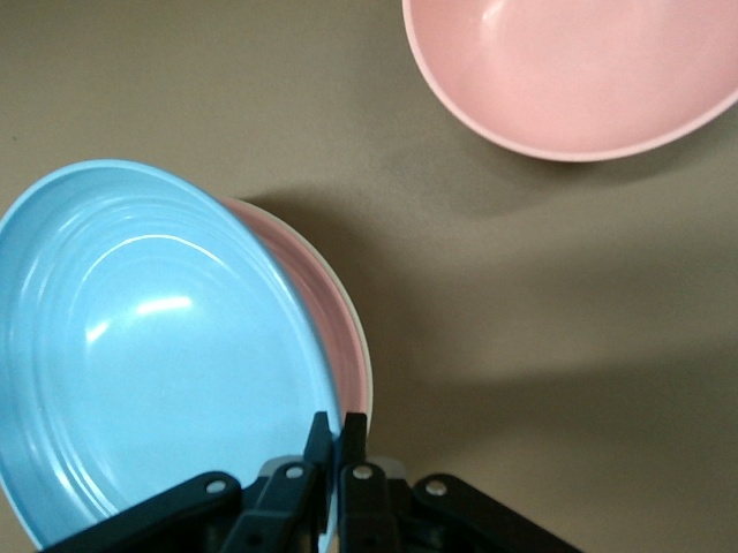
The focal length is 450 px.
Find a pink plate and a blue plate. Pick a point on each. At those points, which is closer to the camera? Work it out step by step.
Pink plate: pixel (324, 294), depth ≈ 21.5 cm
Blue plate: pixel (163, 360), depth ≈ 18.3 cm
Compare the depths: 18.3 < 21.5
Closer: blue plate
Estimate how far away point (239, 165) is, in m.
0.255
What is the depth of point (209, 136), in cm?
25.9
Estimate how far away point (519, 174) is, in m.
0.217
